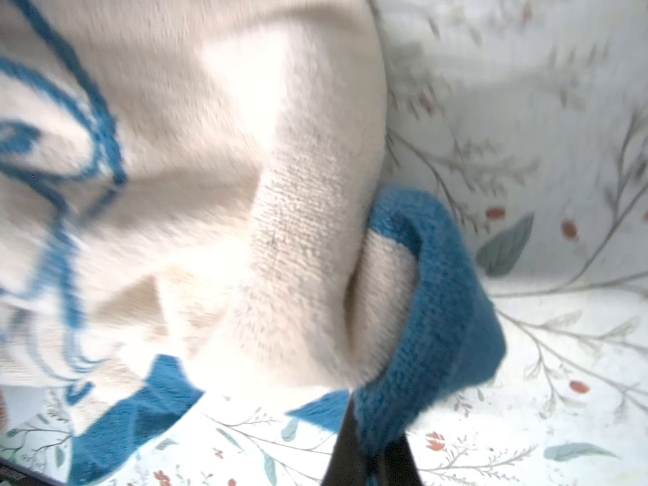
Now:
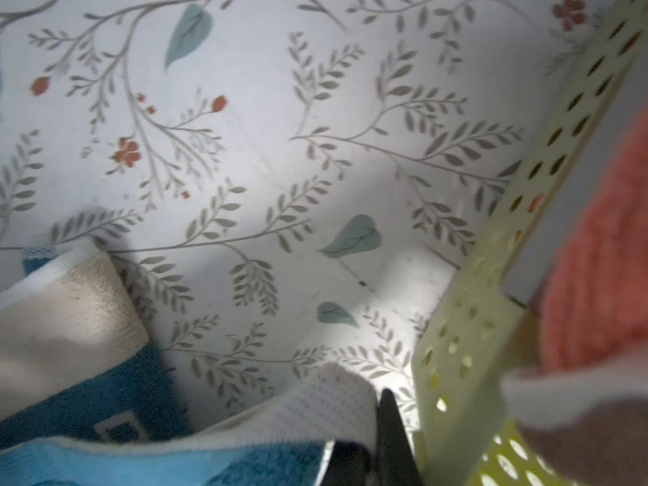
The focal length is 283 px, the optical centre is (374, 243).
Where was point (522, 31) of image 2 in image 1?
out of view
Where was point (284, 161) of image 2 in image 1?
out of view
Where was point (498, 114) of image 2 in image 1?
out of view
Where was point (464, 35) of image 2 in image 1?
out of view
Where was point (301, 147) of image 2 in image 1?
out of view
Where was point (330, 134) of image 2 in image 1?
out of view
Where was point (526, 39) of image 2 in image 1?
out of view
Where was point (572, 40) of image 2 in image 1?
out of view
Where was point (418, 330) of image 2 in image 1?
out of view
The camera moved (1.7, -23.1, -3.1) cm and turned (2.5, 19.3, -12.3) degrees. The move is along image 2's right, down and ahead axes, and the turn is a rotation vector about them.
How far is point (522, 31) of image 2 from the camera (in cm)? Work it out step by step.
Match in image 1: out of view, so can't triangulate
Depth ≈ 13.3 cm
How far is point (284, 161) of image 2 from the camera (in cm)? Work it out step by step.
Match in image 1: out of view, so can't triangulate
Depth ≈ 13.9 cm
